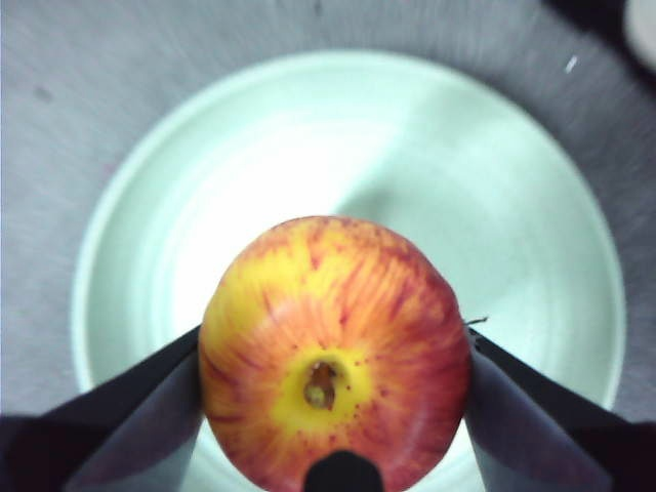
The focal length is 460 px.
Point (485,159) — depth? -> Point (485,159) sits 18.1 centimetres from the camera.
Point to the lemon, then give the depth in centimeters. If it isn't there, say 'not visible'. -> not visible
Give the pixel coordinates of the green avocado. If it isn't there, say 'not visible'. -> not visible
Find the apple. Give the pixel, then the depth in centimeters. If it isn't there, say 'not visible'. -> (333,384), 10.0 centimetres
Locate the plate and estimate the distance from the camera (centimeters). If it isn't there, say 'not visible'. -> (431,173), 18.6 centimetres
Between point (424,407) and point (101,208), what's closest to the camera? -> Of point (101,208) and point (424,407), the one nearer the lens is point (424,407).
